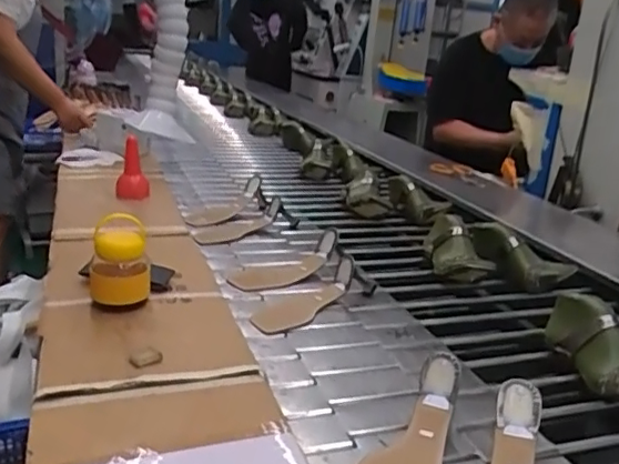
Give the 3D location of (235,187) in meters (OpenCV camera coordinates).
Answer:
(-0.198, -0.121, 1.661)

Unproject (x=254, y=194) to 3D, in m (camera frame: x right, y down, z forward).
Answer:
(-0.125, -0.084, 1.405)

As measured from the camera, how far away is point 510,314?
103.8 cm

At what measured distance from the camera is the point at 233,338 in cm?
78.6

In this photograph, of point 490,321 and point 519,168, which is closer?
point 490,321

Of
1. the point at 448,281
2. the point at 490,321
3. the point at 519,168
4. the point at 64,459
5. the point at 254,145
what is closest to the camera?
the point at 64,459

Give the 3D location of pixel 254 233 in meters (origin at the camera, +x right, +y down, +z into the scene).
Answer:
(-0.113, 0.003, 1.279)

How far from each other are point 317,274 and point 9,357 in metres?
0.51

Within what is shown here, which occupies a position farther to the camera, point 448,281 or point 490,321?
point 448,281

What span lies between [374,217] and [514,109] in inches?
28.64

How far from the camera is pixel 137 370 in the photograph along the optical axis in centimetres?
70.4

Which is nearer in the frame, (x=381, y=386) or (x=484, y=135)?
(x=381, y=386)

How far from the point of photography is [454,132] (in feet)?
6.89

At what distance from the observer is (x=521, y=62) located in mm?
1989

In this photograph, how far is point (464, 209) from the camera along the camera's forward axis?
145.3 centimetres

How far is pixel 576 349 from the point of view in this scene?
0.88 m

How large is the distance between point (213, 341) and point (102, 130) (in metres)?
1.08

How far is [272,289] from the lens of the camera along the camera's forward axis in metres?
1.03

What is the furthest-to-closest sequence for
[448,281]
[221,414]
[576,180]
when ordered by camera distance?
[576,180]
[448,281]
[221,414]

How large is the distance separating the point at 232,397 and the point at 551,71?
5.382ft

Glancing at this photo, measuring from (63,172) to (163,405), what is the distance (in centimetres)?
100.2

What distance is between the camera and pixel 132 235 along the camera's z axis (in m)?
0.85

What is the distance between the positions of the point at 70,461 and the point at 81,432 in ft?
0.15
